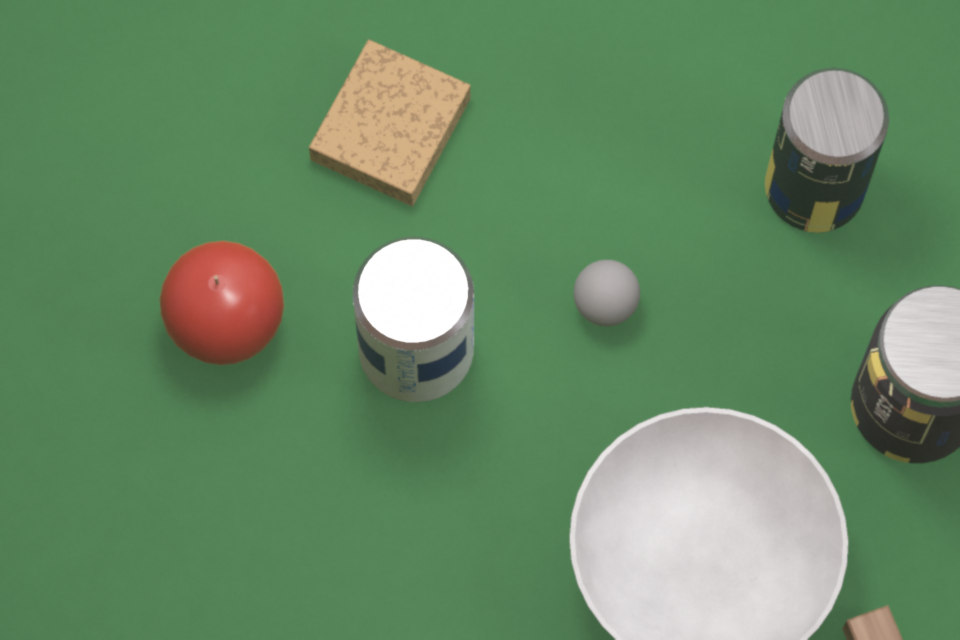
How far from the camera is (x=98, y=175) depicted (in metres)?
1.902

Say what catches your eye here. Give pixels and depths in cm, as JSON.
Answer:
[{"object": "box", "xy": [390, 122], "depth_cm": 189.1}, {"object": "bowl", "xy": [708, 532], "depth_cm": 181.7}]

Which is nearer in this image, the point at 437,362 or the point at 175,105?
the point at 437,362

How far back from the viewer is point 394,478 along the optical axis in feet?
6.012

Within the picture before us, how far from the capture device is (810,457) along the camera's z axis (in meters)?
1.789

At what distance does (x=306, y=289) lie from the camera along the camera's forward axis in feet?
6.153

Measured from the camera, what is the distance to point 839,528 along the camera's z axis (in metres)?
1.776

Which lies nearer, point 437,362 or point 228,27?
point 437,362

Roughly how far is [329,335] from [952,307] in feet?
1.320

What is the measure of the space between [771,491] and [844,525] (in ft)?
0.199

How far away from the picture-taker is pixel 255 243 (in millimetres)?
1886

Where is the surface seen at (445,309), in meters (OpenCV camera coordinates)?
(-0.021, -0.006, 1.754)

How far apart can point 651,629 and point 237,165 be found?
41.4 cm

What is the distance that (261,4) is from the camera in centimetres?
194.5

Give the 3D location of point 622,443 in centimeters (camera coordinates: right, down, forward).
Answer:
(8.9, 7.7, 179.4)

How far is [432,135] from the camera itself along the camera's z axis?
188.8 cm

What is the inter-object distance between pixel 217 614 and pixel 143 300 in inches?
8.49
